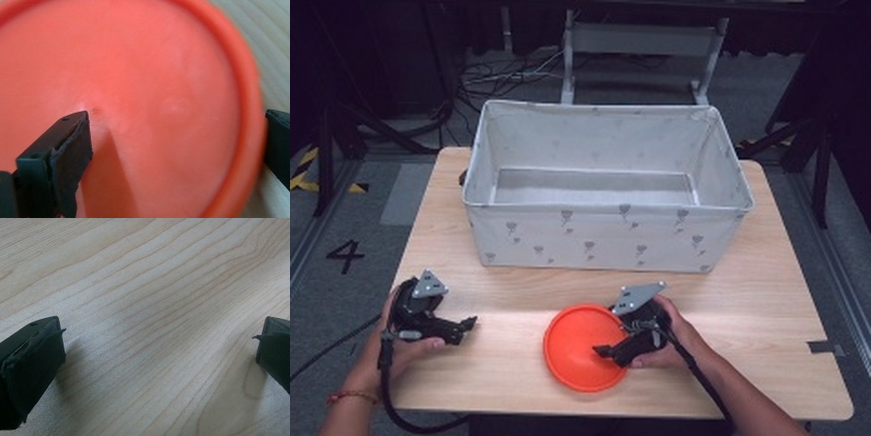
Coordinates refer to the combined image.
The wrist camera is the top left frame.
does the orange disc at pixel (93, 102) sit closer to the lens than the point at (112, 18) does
Yes
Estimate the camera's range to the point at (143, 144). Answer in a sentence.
From where the picture was taken, the point at (143, 144) is about 9.3 centimetres away.
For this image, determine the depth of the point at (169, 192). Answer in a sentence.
The estimated depth of the point at (169, 192) from the camera is 8.5 centimetres.
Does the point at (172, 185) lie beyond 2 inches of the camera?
Yes
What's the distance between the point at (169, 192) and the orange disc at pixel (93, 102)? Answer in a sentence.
The distance separating the point at (169, 192) and the orange disc at pixel (93, 102) is roughly 5.1 centimetres.
